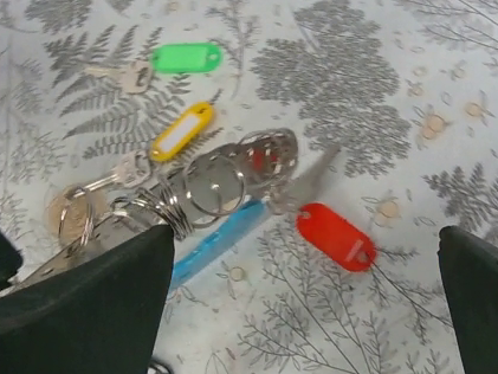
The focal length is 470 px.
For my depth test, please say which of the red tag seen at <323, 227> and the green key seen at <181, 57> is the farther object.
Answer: The green key.
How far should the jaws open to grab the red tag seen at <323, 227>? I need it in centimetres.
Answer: Around 2.1 cm.
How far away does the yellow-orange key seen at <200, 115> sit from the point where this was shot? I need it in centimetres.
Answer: Around 29.1 cm.
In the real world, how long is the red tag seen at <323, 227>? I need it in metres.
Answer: Around 0.049 m.
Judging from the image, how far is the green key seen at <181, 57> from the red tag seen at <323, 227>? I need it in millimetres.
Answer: Around 153 mm.
